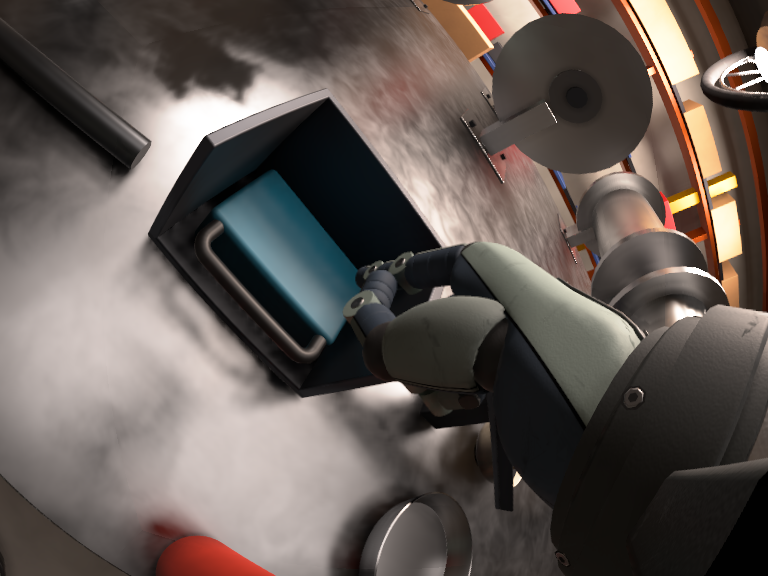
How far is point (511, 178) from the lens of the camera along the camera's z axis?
1.27 meters

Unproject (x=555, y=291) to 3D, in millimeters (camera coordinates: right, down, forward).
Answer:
(40, 1, 77)

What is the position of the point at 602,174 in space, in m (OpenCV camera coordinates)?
(2.300, -1.195, 3.159)

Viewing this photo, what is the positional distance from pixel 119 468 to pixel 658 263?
5.322 ft

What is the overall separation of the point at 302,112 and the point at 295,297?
0.493 feet

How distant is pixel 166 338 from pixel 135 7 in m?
0.41

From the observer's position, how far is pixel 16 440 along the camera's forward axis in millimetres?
126

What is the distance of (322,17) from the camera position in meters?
0.60

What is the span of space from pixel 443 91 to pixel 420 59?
13.1 cm

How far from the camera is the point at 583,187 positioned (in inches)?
131.14

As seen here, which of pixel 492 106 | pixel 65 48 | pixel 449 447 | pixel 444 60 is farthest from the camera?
pixel 492 106

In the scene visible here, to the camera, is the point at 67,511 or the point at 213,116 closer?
the point at 67,511

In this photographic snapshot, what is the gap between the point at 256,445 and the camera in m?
0.26

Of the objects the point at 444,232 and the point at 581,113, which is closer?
the point at 444,232

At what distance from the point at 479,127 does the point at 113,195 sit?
118.3 cm

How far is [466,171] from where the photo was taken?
87.6cm

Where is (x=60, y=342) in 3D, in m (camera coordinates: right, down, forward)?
(-0.221, 0.037, 0.172)

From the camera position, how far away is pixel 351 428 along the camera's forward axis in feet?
1.13

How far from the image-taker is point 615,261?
4.005ft

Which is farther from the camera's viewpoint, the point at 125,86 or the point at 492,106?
the point at 492,106

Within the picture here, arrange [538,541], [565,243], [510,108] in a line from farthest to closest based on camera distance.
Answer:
[565,243]
[510,108]
[538,541]

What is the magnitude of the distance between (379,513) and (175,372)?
0.25 metres

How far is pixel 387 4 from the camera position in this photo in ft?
3.31
